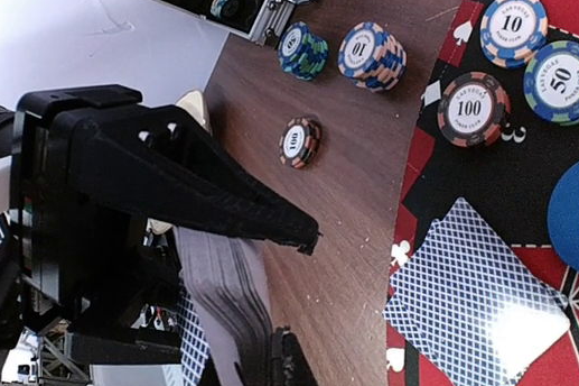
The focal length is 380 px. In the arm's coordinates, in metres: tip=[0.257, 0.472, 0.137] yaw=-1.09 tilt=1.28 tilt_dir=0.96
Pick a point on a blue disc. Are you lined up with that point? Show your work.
Blue disc: pixel (576, 210)
Spot straight below the gripper: (257, 348)
Error right in the image ≈ 0.066 m
Error up in the image ≈ 0.034 m
Image right, in the arm's axes = (cos(yaw), sin(yaw)) = (cos(-1.09), sin(-1.09)) = (0.462, -0.887)
Image up, in the arm's axes = (-sin(yaw), cos(yaw)) = (0.887, 0.462)
Move = error right × image right + error up × image up = 0.066 × (0.462, -0.887) + 0.034 × (0.887, 0.462) = (0.061, -0.043) m
Target = tip + move = (0.257, 0.472) + (0.061, -0.043) = (0.318, 0.429) m
Length of the move = √(0.061² + (-0.043)²) = 0.075 m
Lined up (within 0.02 m)? 0.075 ≥ 0.02, so no
